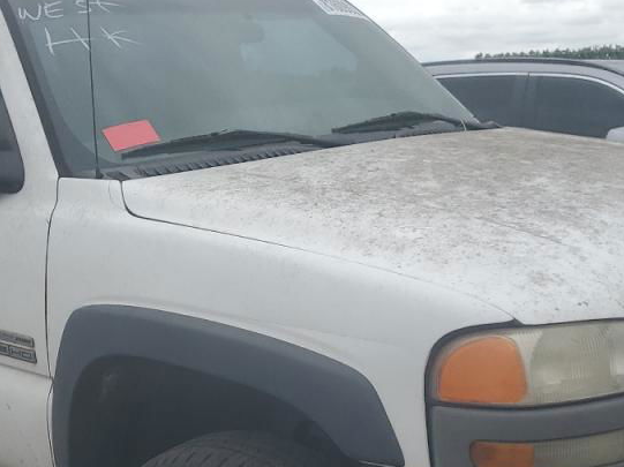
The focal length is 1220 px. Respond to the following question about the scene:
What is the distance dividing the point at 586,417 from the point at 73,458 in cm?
141

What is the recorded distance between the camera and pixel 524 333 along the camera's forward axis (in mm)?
2321

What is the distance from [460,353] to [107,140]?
50.9 inches

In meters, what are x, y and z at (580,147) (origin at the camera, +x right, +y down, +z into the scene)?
(0.78, -0.25, 3.70)

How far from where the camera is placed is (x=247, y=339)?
2597 millimetres

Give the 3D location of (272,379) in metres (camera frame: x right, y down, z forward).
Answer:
(-0.08, 0.31, 2.56)

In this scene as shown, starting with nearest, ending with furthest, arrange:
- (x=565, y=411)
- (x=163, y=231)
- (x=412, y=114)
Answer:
1. (x=565, y=411)
2. (x=163, y=231)
3. (x=412, y=114)

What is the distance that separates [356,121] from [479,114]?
4068 mm

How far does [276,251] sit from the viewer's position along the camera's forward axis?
8.58 feet

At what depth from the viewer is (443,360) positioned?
2336 mm

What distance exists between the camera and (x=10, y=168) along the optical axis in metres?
3.22

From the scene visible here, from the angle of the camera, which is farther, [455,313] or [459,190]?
[459,190]

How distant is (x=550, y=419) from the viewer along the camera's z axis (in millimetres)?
2311

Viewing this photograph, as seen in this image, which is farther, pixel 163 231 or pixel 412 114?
pixel 412 114

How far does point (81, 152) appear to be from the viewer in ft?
10.5

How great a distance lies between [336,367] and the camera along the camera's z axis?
8.07 ft

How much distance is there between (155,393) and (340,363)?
82 cm

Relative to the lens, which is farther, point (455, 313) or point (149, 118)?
point (149, 118)

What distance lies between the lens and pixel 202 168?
3125mm

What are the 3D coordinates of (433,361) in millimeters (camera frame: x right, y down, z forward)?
(228, 244, 2344)

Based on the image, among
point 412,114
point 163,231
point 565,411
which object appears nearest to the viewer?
point 565,411

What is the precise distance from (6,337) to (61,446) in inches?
13.6

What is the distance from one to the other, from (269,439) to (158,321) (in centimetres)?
37
